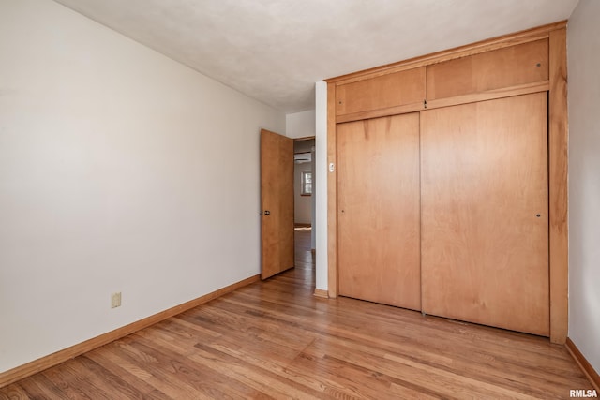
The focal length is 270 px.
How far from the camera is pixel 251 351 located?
2051mm

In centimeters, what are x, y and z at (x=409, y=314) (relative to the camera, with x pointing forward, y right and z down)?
(268, 108, 113)

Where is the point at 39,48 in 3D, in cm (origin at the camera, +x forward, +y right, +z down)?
(182, -175, -102)

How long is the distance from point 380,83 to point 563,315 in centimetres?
253

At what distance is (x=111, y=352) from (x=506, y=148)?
140 inches

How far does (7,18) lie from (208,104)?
1.59m

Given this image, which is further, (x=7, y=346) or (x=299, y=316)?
(x=299, y=316)

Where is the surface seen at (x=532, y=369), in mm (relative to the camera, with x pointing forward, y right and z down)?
(1810, 1547, 1131)

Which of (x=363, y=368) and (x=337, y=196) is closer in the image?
(x=363, y=368)

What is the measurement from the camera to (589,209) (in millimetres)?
1758

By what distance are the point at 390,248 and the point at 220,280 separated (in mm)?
1979

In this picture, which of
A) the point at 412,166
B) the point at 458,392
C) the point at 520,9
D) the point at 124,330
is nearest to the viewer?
the point at 458,392

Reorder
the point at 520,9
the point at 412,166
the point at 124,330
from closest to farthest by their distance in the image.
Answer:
the point at 520,9, the point at 124,330, the point at 412,166

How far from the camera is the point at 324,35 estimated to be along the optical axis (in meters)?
2.25

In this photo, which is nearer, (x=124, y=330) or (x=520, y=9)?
(x=520, y=9)

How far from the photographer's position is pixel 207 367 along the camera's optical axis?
1868 millimetres

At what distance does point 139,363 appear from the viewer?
1.91 metres

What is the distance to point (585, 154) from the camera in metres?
1.80

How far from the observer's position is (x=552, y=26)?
2094 mm

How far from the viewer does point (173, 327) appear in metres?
2.45

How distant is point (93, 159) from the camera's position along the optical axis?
82.4 inches

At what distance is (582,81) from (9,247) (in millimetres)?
3896

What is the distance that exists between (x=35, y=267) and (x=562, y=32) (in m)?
4.17
